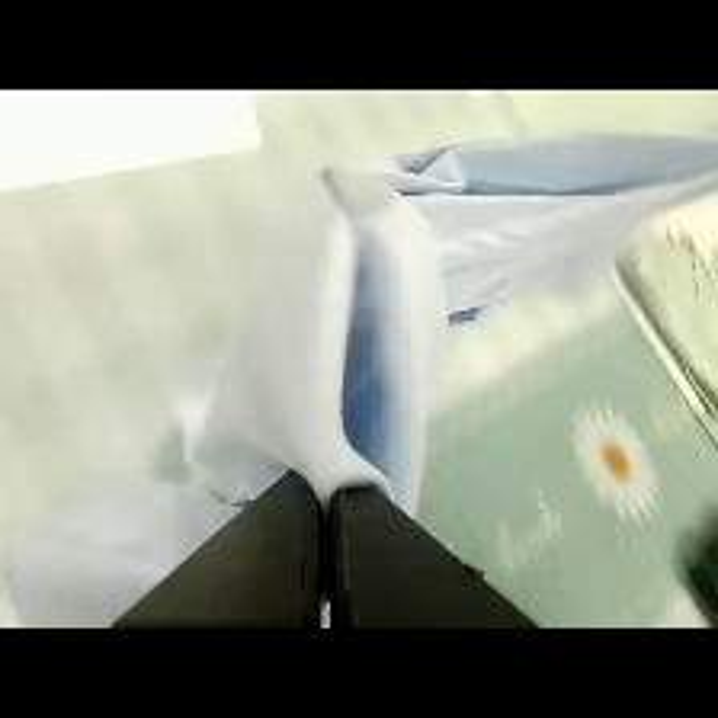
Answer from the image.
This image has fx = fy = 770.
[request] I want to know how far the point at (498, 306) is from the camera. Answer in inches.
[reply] 33.0 inches
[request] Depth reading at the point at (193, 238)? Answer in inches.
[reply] 25.8 inches
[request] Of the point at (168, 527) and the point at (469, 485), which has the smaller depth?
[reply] the point at (168, 527)
